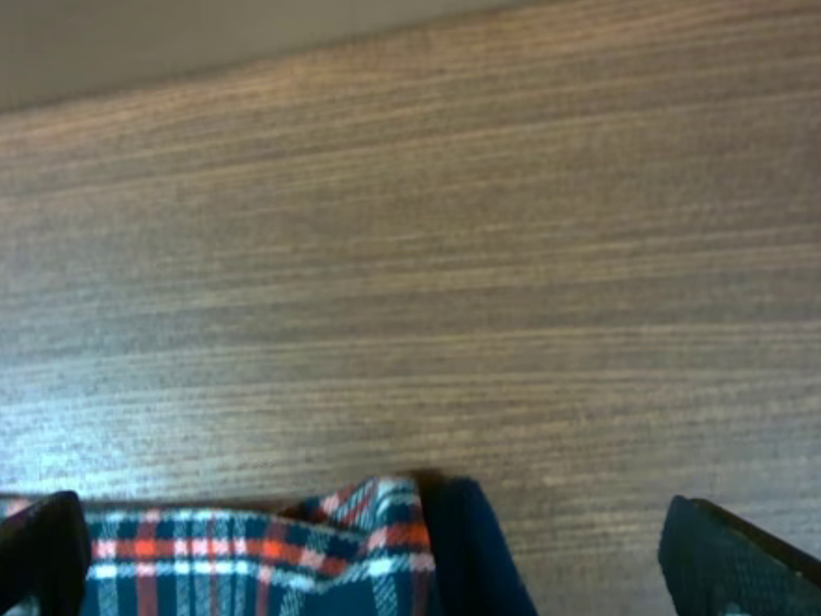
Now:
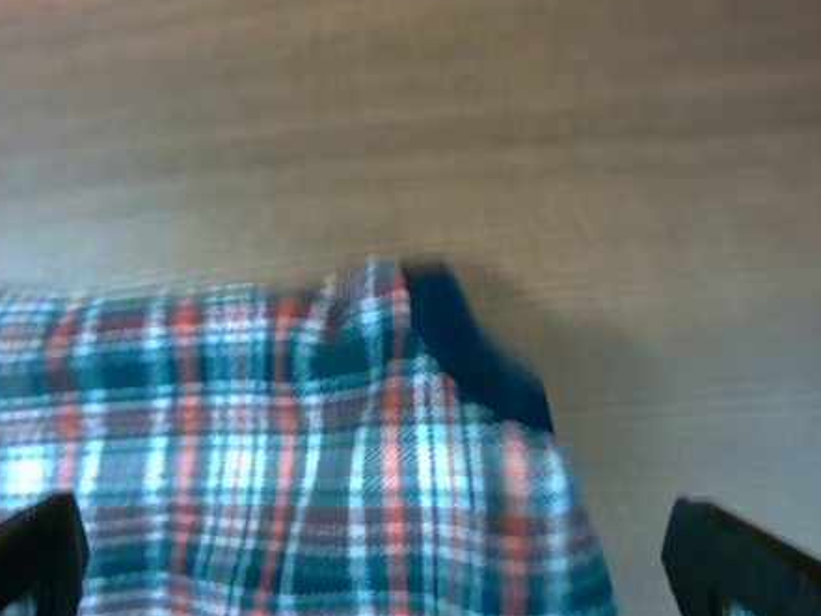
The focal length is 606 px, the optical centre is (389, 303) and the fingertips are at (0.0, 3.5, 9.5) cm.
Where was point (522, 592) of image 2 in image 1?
out of view
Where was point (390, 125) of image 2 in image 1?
[408, 296]
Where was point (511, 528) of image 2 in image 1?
out of view
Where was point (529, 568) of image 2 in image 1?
out of view
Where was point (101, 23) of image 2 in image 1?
[83, 169]
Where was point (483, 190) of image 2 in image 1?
[519, 380]
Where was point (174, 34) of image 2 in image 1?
[163, 182]
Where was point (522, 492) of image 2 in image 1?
out of view
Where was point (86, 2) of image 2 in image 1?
[67, 148]
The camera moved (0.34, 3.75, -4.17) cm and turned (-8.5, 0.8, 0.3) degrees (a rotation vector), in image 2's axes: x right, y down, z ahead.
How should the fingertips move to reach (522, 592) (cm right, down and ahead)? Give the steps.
In image 1: out of view, so can't triangulate
Depth by eye ≈ 20.7 cm
Right of the camera = (x - centre x) · depth / focal length = (522 - 389) · 20.7 / 606 = 4.5 cm
Down from the camera = (y - centre y) · depth / focal length = (592 - 303) · 20.7 / 606 = 9.9 cm
From the fingertips = (right, down, depth) - fingertips = (4.5, 9.9, 20.7) - (0.0, 3.5, 9.5) = (4.5, 6.4, 11.2) cm
Would the fingertips close on that exact spot? no
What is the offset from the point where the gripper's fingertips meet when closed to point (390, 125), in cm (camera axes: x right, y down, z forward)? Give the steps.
In image 1: (408, 296)
Lens distortion: small
Corrected for the turn = (408, 296) rotated by (8.5, -0.8, -0.3) degrees = (399, 205)
Disparity in y = 205 - 125 = 80 px
Pixels from centre = 205 - 303 = -98 px
Depth = (focal length · move down - pixels from centre · move ahead) / disparity = (606 · 3.75 - (-98) · (-4.17)) / 80 = (2272.5 - 408.66) / 80 = 1863.84 / 80 = 23.3 cm
Right of the camera = (x - centre x) · depth / focal length = (390 - 389) · 23.3 / 606 = 0.0 cm
Down from the camera = (y - centre y) · depth / focal length = (125 - 303) · 23.3 / 606 = -6.8 cm
From the fingertips = (right, down, depth) - fingertips = (0.0, -6.8, 23.3) - (0.0, 3.5, 9.5) = (0.0, -10.3, 13.8) cm
Would the fingertips close on that exact spot? no
